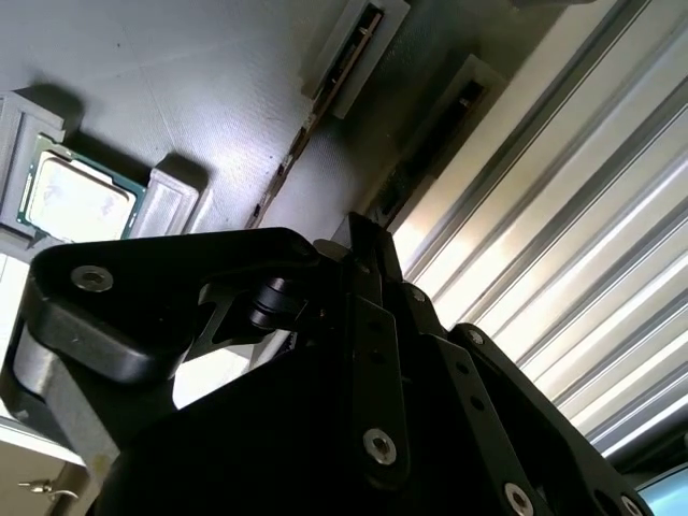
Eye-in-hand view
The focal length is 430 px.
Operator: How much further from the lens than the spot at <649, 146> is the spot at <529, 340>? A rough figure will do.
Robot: Estimated 5cm.
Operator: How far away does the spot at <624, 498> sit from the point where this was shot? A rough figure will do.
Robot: About 7cm.
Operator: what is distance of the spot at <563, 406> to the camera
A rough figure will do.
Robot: I'd say 23cm.
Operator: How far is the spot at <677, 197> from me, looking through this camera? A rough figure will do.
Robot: Maybe 17cm.
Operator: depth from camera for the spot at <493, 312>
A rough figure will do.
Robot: Around 20cm.
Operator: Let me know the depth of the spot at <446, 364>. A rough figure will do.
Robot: It's about 9cm away.
